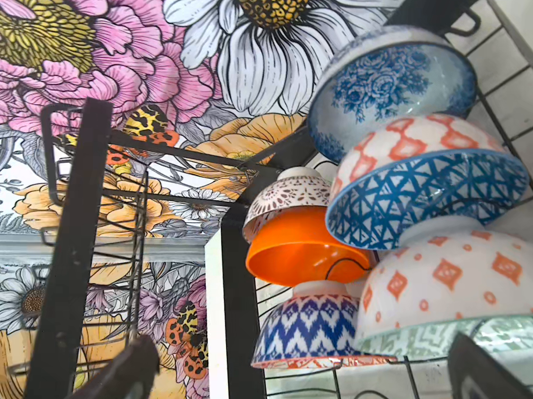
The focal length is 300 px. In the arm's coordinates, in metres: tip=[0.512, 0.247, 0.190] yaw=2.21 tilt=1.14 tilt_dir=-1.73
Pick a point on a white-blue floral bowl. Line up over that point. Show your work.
White-blue floral bowl: pixel (398, 72)
Where the gripper would land: (404, 329)
Error right in the picture ≈ -0.047 m
Error up in the picture ≈ 0.168 m
Picture right, in the arm's axes = (cos(yaw), sin(yaw)) = (cos(2.21), sin(2.21)) = (-0.597, 0.803)
Picture up, in the arm's axes = (-sin(yaw), cos(yaw)) = (-0.803, -0.597)
Move = error right * picture right + error up * picture up = -0.047 * (-0.597, 0.803) + 0.168 * (-0.803, -0.597) = (-0.107, -0.138) m
Goal = tip + move = (0.512, 0.247) + (-0.107, -0.138) = (0.405, 0.109) m
Distance to move = sqrt((-0.107)^2 + (-0.138)^2) = 0.175 m
Lined up before moving (within 0.02 m)? 0.175 >= 0.02, so no
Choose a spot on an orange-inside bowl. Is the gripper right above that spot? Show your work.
Orange-inside bowl: pixel (292, 255)
Where the gripper would land: (404, 329)
Error right in the picture ≈ -0.184 m
Error up in the picture ≈ 0.032 m
Picture right, in the arm's axes = (cos(yaw), sin(yaw)) = (cos(2.21), sin(2.21)) = (-0.597, 0.803)
Picture up, in the arm's axes = (-sin(yaw), cos(yaw)) = (-0.803, -0.597)
Move = error right * picture right + error up * picture up = -0.184 * (-0.597, 0.803) + 0.032 * (-0.803, -0.597) = (0.084, -0.167) m
Goal = tip + move = (0.512, 0.247) + (0.084, -0.167) = (0.596, 0.080) m
Distance to move = sqrt(0.084^2 + (-0.167)^2) = 0.187 m
Lined up (within 0.02 m)? 0.187 >= 0.02, so no
